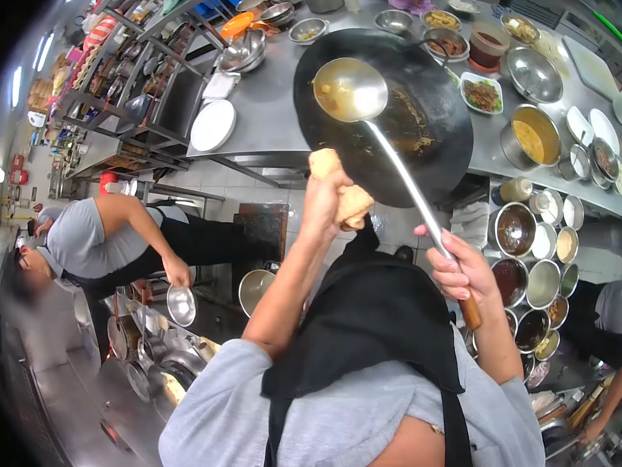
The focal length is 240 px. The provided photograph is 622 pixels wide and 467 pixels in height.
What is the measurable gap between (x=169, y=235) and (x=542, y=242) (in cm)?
268.3

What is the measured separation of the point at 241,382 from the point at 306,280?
200 mm

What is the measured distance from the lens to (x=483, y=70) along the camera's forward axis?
532 millimetres

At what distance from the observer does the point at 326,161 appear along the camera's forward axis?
37.8 centimetres

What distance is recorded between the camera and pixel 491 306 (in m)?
0.279

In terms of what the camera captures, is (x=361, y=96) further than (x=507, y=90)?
No

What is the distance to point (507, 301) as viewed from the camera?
0.543 m

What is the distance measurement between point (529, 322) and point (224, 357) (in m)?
0.855

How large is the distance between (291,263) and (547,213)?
2.587 ft

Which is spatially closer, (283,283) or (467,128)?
(283,283)

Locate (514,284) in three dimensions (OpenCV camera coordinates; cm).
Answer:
(63.2, 15.8, 53.7)

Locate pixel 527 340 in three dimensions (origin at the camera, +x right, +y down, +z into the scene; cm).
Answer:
(70.3, 35.5, 48.2)

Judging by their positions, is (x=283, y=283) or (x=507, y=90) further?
(x=507, y=90)

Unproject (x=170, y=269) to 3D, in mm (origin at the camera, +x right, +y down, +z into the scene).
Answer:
(-530, 129, 780)

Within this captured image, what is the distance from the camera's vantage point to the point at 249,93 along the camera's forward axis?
0.861 meters

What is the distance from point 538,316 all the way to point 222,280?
2.140 m

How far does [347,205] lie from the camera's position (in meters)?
0.357

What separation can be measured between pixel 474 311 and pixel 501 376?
0.502 ft

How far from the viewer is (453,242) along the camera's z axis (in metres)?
0.295

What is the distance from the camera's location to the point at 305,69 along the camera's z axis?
15.34 inches

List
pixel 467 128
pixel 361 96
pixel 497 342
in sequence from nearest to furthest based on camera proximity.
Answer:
pixel 497 342
pixel 361 96
pixel 467 128

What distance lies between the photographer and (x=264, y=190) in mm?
1837

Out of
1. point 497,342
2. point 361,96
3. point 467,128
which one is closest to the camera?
point 497,342
